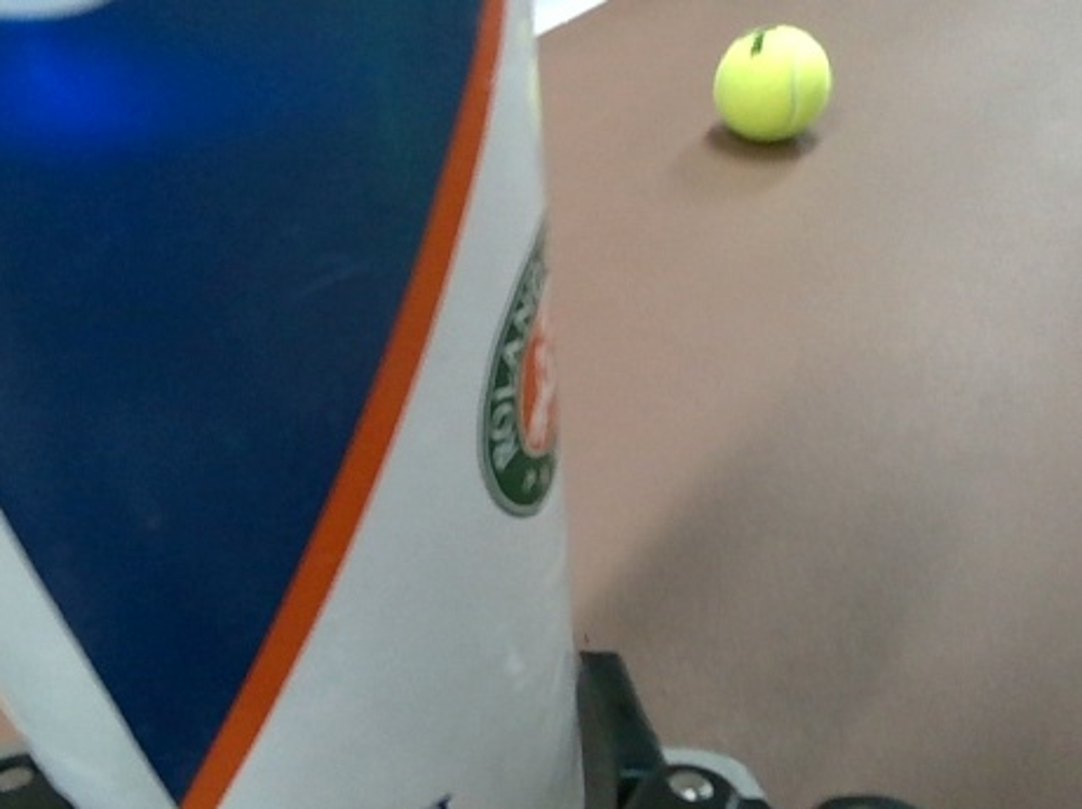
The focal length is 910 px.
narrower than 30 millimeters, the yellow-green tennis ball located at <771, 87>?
no
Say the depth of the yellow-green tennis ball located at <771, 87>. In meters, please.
around 0.548 meters
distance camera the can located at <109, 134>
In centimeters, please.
around 6.4 centimeters
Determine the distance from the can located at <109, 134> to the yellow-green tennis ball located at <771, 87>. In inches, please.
around 22.0 inches
